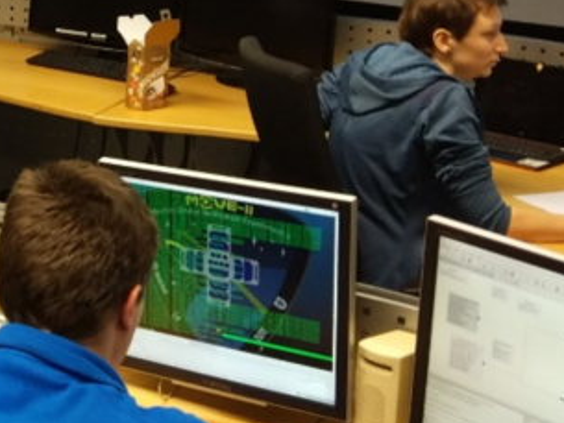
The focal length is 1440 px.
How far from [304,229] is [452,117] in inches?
41.0

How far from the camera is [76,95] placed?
4.28 metres

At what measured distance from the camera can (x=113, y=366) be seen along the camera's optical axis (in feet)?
5.29

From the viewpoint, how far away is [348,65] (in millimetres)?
3321

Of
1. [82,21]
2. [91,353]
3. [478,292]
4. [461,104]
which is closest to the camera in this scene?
[91,353]

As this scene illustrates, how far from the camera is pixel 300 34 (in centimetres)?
434

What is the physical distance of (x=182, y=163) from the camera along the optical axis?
4.93 m

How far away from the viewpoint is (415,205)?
3.21m

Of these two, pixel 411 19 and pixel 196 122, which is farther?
pixel 196 122

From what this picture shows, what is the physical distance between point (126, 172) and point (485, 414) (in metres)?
0.64

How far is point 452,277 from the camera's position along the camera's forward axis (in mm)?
1993

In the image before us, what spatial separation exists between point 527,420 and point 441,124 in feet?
3.94

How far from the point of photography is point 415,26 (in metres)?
3.27

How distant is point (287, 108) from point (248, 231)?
1.09 m

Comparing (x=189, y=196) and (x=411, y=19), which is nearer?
(x=189, y=196)

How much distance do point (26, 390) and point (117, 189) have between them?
269 mm

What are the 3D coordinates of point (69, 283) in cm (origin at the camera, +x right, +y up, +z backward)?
(-23, -8, -155)

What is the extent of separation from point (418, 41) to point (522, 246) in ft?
4.82

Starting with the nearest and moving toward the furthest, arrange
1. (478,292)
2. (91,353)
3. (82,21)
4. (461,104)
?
(91,353) → (478,292) → (461,104) → (82,21)

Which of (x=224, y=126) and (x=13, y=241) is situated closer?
(x=13, y=241)

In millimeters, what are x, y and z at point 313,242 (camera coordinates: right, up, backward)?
(45, -45, -2104)

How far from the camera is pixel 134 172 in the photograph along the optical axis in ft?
7.19

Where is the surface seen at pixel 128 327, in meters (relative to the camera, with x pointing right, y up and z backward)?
(-0.17, -0.13, -1.61)
